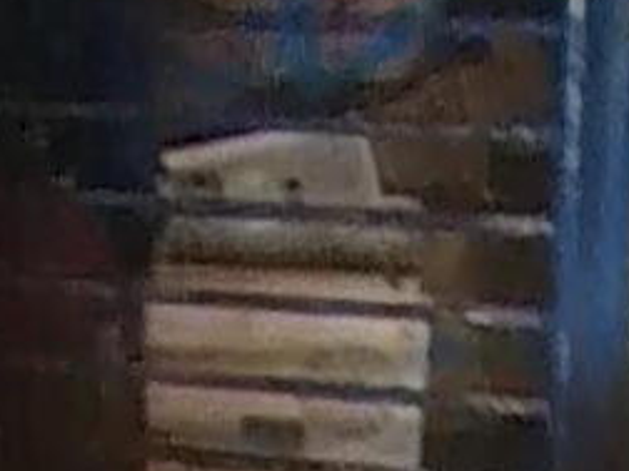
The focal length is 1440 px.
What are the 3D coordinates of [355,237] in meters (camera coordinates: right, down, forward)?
(0.035, 0.002, 1.207)

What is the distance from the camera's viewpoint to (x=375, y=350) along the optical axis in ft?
4.12

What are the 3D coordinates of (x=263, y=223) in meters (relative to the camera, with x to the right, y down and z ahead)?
(-0.044, -0.010, 1.237)

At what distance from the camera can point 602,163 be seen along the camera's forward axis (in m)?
1.06

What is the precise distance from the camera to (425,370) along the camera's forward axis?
1289 millimetres

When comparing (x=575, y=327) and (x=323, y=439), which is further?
(x=323, y=439)

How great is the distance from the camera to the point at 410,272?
1265 millimetres

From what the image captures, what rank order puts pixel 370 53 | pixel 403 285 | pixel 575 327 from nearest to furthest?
pixel 575 327, pixel 403 285, pixel 370 53

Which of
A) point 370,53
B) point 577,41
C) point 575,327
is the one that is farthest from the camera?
point 370,53

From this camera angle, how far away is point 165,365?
127.5 centimetres

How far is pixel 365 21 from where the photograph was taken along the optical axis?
4.300 ft

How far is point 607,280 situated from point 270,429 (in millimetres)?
377

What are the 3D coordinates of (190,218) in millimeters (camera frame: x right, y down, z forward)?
(-114, -16, 1335)

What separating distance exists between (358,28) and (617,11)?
374mm

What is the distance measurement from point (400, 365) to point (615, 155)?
322mm

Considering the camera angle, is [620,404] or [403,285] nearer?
[620,404]

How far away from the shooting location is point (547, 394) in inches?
44.97

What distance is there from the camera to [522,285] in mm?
1147

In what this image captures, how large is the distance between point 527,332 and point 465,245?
11.0 centimetres

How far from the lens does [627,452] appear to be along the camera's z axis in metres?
1.09

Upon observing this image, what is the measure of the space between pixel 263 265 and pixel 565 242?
1.027 feet

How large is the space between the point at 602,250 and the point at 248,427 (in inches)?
16.39

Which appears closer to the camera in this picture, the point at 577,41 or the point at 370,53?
the point at 577,41
